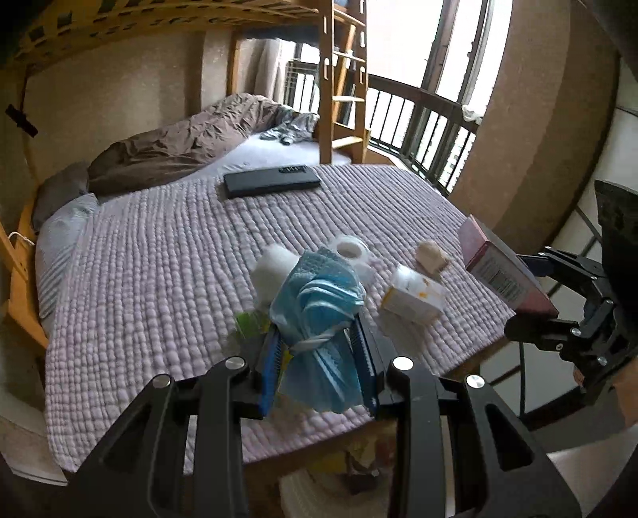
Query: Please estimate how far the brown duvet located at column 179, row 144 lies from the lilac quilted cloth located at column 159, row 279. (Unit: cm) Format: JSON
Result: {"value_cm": 146.4}
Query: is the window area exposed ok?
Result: no, it's blown out
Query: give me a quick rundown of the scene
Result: A gripper holds a crumpled blue face mask over a bed with a pale purple quilted cover. Small boxes, a white roll and a few other small items are around it, with a dark flat case further back. Behind the bed are a wooden ladder and a bright window with a railing, and a second black gripper reaches in from the right.
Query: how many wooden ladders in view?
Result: one
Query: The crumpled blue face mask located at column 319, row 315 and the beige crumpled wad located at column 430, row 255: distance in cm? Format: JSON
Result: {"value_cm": 24.1}
